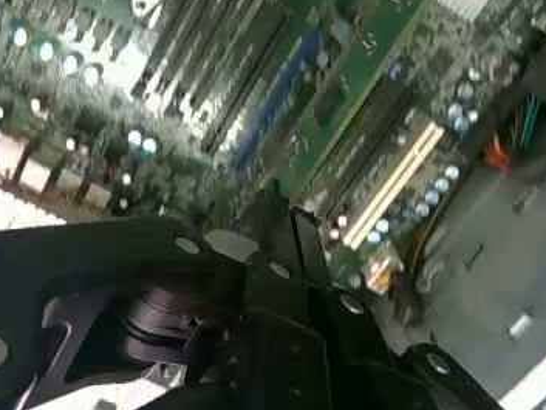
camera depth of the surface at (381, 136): 352 mm
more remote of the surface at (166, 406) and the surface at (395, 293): the surface at (395, 293)
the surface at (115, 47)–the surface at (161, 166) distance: 72 mm
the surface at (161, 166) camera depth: 365 mm
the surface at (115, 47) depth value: 333 mm
